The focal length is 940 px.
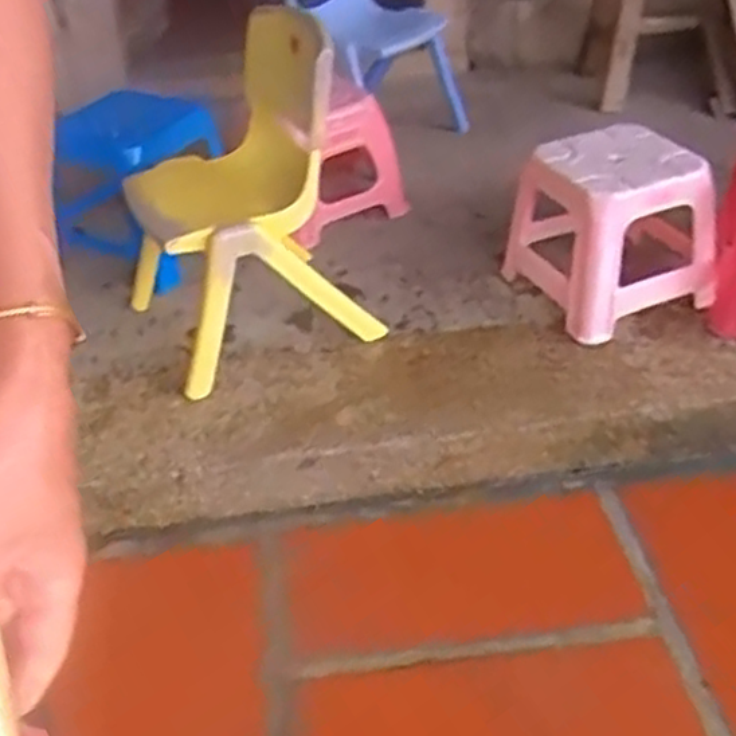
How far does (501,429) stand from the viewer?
134.9 cm

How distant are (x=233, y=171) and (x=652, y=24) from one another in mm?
1172

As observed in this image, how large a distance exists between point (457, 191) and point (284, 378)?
689 mm

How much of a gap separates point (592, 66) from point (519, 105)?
18.7 cm

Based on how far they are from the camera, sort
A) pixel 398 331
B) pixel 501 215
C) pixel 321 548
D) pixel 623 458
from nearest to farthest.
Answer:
pixel 623 458 < pixel 398 331 < pixel 501 215 < pixel 321 548

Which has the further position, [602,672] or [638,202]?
[638,202]

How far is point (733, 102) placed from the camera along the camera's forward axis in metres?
1.961

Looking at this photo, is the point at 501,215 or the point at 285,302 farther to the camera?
the point at 501,215

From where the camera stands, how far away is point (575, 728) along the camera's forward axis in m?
1.096

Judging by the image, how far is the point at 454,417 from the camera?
4.501ft

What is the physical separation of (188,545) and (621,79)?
135.8 centimetres

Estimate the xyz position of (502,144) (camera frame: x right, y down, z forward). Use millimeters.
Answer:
(290, -480, 2024)

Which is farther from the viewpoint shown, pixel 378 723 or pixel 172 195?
pixel 172 195

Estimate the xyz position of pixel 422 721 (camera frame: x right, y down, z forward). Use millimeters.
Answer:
(67, 439, 1166)

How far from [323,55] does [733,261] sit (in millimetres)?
701

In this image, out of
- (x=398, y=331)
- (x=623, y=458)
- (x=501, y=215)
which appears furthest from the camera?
(x=501, y=215)

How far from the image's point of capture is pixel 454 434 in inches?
52.82

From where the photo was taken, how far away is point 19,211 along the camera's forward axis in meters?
0.396

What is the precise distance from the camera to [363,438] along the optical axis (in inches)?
53.04

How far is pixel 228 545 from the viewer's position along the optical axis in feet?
4.378

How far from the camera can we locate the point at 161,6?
251.2 cm

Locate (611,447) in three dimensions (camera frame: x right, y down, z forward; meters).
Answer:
(0.354, 0.116, 1.375)

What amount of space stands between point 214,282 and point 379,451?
33.8 cm
